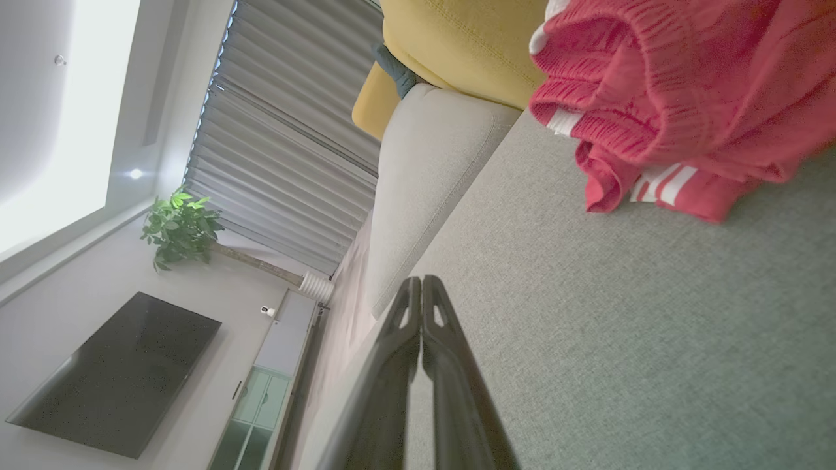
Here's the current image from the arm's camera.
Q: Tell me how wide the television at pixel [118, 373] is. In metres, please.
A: 0.766 metres
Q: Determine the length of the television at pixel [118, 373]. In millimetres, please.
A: 1183 millimetres
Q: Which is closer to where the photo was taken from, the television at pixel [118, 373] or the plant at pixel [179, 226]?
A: the television
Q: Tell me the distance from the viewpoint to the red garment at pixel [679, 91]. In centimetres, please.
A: 11.3 centimetres
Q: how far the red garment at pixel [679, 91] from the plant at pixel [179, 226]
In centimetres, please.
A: 381.5 centimetres
